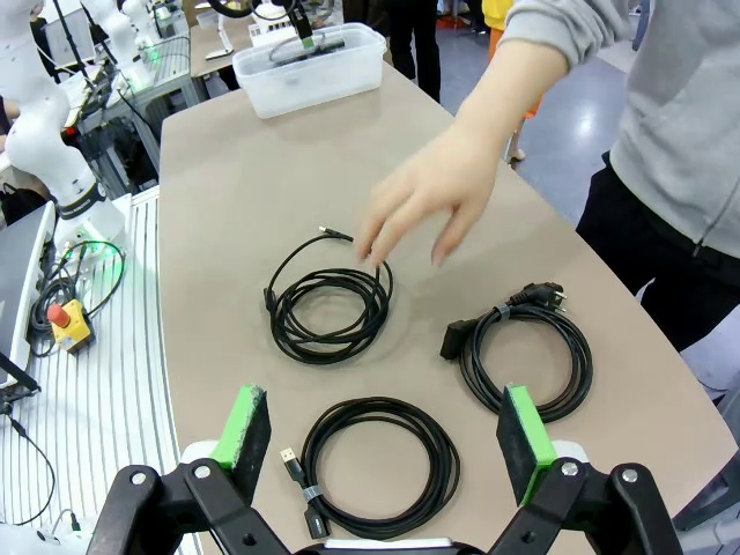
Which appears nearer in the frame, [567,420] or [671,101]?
[567,420]

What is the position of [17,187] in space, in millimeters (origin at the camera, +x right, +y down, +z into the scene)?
(-1783, -499, 1514)

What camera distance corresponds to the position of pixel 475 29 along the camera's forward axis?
3.38m

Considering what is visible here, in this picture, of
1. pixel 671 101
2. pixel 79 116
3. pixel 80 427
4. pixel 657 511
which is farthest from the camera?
pixel 79 116

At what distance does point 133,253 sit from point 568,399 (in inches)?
35.82

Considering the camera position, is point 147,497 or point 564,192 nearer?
point 147,497

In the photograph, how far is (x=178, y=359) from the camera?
1.645 feet

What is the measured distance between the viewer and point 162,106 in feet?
6.86

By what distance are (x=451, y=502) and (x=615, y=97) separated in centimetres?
322.8

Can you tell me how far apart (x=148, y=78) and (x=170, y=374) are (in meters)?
1.72

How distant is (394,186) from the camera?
0.40 metres

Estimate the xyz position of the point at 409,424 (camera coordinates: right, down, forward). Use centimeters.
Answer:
(3.8, 14.3, 42.0)

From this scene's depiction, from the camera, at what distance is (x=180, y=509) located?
0.09 meters

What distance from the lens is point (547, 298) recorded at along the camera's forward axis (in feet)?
1.56

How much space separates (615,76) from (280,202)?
343.2 cm

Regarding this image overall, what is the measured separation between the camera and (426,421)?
1.358 ft

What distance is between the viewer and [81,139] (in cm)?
174.4

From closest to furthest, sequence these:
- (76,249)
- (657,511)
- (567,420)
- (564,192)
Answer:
(657,511)
(567,420)
(76,249)
(564,192)

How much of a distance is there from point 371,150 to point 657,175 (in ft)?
1.61

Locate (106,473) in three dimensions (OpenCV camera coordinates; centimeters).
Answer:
(-44.0, 30.8, 54.7)

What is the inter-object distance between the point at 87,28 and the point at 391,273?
236.1cm

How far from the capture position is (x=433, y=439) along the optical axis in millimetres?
405
